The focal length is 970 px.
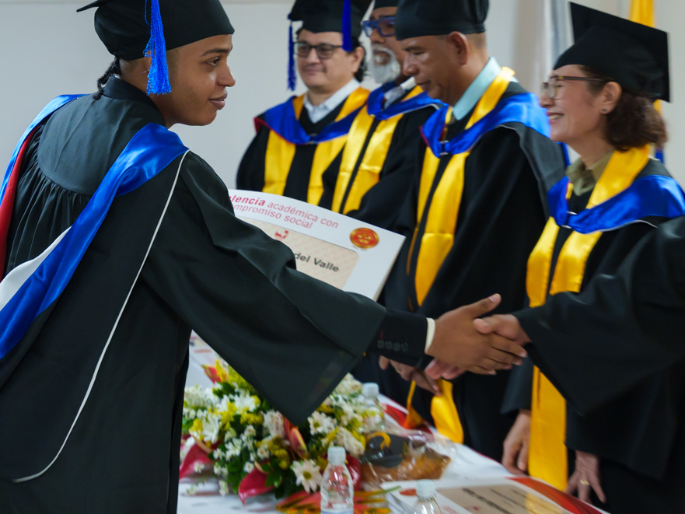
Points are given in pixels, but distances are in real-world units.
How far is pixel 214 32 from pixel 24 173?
523 millimetres

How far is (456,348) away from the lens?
242 centimetres

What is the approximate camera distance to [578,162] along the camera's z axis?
280cm

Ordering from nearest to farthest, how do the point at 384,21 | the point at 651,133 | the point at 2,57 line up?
the point at 651,133
the point at 384,21
the point at 2,57

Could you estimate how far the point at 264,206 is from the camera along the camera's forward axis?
2.50 metres

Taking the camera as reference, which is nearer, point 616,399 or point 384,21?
point 616,399

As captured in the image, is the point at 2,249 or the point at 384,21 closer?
the point at 2,249

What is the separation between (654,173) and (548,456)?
0.84 metres

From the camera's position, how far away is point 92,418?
6.01 ft

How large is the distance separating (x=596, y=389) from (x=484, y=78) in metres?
1.25

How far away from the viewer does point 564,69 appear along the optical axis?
9.10ft

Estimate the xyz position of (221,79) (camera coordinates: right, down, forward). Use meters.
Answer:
(-0.26, -0.38, 2.09)

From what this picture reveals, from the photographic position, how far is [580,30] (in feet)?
9.32

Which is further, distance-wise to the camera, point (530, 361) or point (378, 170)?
point (378, 170)

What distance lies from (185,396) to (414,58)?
1491 millimetres

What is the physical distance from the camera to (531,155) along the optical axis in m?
3.00

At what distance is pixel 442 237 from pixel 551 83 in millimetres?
704

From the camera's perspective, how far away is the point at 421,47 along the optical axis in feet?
10.8

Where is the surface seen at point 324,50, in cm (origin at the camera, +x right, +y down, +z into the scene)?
(-8, -95, 442)

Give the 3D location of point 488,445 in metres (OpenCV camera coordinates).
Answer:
(0.46, 0.59, 3.05)

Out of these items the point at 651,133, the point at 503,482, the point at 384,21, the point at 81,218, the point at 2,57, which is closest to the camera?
the point at 81,218

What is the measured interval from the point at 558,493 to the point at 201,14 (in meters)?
1.28

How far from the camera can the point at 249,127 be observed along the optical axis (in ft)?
17.0
